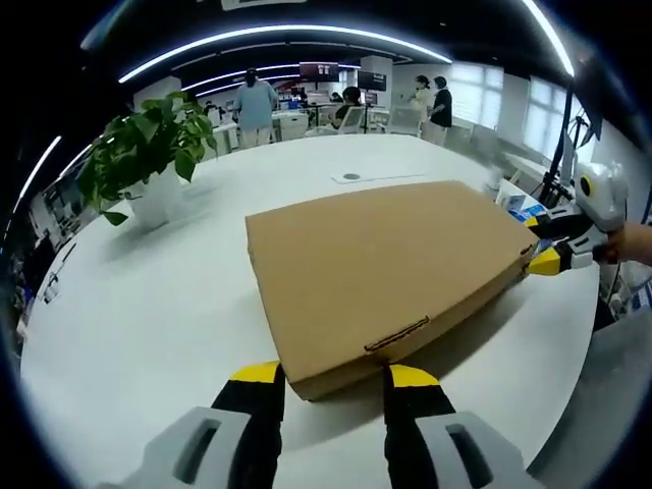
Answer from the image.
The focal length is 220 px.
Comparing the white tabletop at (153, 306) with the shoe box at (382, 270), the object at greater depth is the white tabletop.
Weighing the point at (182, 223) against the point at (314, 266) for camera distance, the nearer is the point at (314, 266).
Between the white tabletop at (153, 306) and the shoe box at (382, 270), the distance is 30.2 cm.
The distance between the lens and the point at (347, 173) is 50.4 cm.
